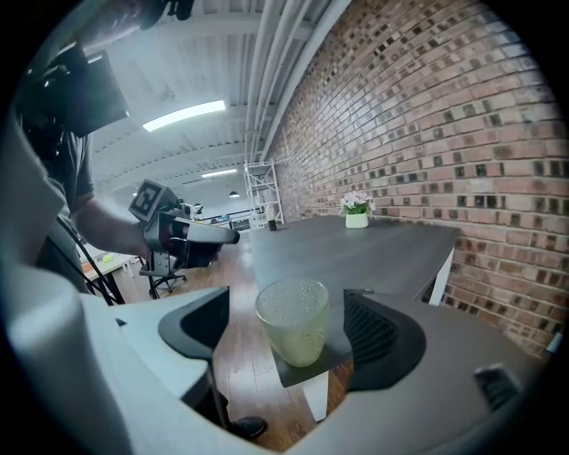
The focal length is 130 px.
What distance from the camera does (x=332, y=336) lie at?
0.524 feet

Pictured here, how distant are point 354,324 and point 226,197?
16.707 feet

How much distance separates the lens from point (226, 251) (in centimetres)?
325.1

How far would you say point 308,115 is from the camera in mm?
1189

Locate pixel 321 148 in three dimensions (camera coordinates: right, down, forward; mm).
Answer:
(356, -729, 1182)

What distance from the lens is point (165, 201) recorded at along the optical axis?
188 millimetres

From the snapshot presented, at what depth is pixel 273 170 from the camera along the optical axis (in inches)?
108.71

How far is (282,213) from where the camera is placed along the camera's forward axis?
2.935 m

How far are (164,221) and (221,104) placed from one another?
1971mm

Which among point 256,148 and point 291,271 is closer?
point 291,271

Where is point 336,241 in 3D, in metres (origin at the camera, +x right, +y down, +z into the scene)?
(0.226, 0.075, 0.561)

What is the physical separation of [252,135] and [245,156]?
41.49 inches

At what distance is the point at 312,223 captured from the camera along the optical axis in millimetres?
1076

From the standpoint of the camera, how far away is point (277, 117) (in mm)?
1971

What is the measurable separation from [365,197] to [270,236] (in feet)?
2.009

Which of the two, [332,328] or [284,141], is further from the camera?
[284,141]

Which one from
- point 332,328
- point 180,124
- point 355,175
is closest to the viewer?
point 332,328

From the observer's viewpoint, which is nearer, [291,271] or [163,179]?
[291,271]

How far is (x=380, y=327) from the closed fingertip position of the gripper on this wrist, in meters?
0.080

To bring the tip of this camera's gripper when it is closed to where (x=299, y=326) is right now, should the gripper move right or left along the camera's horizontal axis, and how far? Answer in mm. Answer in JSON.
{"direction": "right", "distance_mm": 21}

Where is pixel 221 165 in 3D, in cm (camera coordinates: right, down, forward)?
(-233.6, -217.6, 452.9)

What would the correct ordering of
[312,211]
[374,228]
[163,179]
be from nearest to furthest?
[374,228] → [312,211] → [163,179]

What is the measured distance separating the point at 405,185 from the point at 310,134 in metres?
1.102

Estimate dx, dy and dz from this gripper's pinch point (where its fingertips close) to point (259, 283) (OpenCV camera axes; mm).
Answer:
(-61, 106, 236)

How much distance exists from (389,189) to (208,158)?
13.760 ft

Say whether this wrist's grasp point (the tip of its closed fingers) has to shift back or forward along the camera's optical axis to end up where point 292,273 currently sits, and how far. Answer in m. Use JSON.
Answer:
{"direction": "forward", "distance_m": 0.263}

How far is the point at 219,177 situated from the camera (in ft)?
14.398
